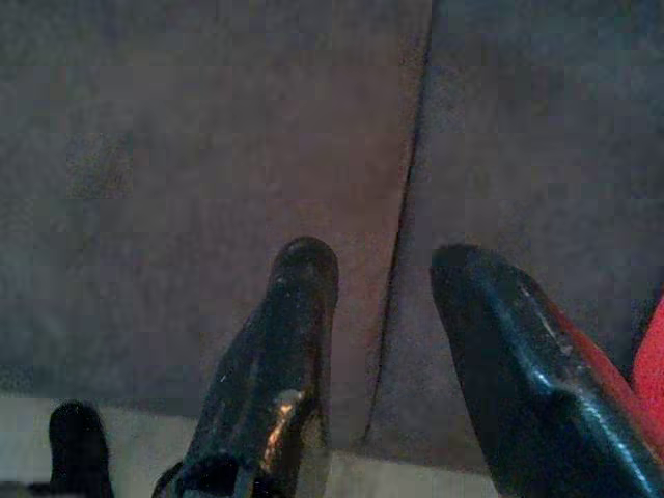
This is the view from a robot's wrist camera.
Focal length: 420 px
**Question:** In this picture, how far from the camera is the spot at pixel (307, 323)? (in cm)
**Answer:** 6.6 centimetres

**Question:** Let me check the distance from the spot at pixel (391, 269) to the spot at pixel (307, 323). (in cm)
**Answer:** 17.5 centimetres

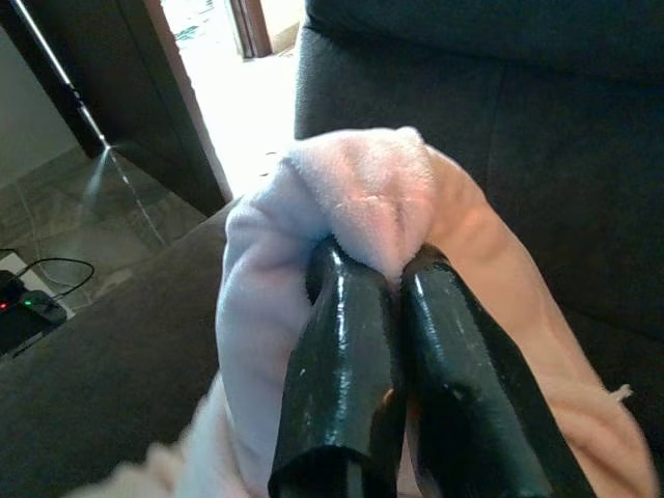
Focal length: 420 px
**Question:** In this picture, how far from the camera is the spot at pixel (173, 267)? (in cm)
**Answer:** 45.7 centimetres

**Question:** Let me check the distance from the spot at pixel (455, 294) to the spot at pixel (173, 267). (in cm)
**Answer:** 43.3 centimetres

